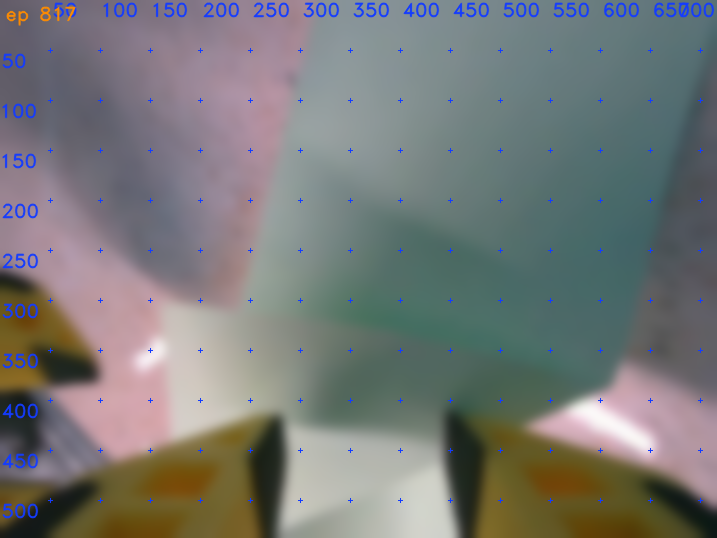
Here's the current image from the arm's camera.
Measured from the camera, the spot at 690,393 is 4.0 inches away.
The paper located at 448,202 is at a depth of 4.7 inches.
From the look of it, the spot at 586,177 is 4.0 inches from the camera.
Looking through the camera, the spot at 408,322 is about 5.2 inches away.
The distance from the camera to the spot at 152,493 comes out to 2.6 inches.
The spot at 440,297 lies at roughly 4.9 inches from the camera.
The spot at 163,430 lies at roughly 9.3 inches from the camera.
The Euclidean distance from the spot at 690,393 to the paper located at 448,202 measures 2.9 inches.
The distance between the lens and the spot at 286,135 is 5.8 inches.
